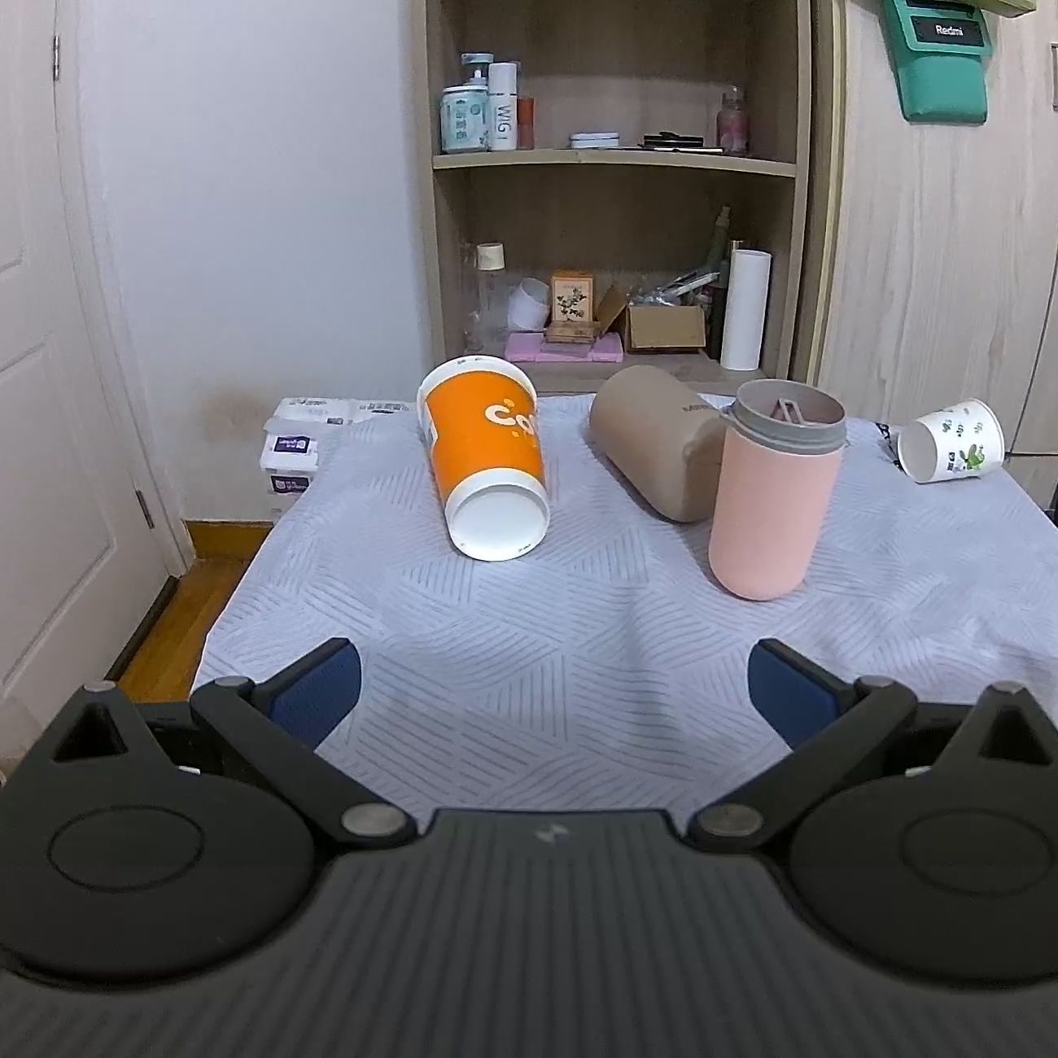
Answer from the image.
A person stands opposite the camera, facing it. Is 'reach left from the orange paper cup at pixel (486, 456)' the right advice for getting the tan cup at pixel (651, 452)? Yes.
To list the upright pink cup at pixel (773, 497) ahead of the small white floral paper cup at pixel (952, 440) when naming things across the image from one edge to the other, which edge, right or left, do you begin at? Left.
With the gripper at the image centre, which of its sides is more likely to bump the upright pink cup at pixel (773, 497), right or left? Right.
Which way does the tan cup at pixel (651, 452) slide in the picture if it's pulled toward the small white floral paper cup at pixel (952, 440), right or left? Right.
